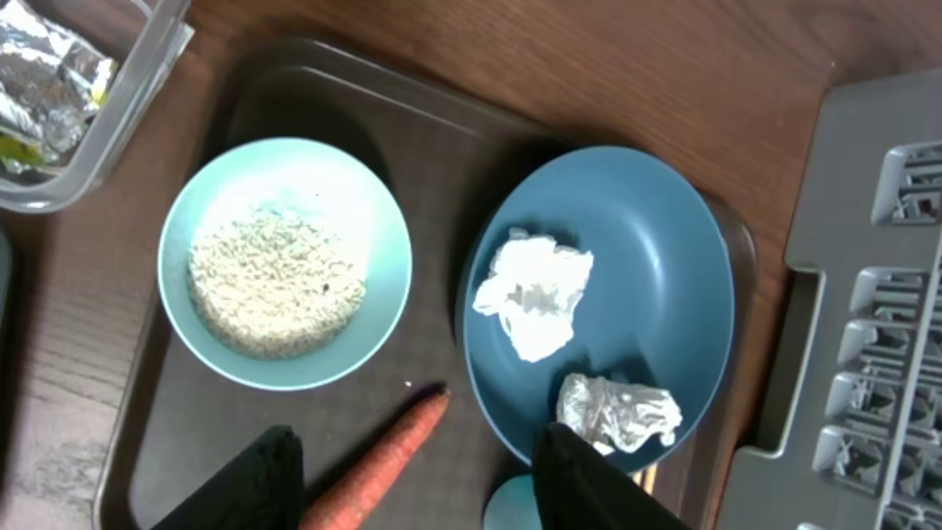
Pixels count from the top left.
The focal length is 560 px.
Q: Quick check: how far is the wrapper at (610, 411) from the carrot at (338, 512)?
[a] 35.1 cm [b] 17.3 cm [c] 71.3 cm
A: b
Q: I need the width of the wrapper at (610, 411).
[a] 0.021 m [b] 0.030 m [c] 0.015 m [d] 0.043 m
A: d
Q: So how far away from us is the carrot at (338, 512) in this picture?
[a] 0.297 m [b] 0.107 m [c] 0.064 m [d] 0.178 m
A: a
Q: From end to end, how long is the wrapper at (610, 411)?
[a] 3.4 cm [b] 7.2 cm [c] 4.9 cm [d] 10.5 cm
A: b
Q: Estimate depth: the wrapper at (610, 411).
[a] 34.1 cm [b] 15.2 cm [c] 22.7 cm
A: a
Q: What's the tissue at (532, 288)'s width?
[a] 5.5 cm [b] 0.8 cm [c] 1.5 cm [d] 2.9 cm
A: a
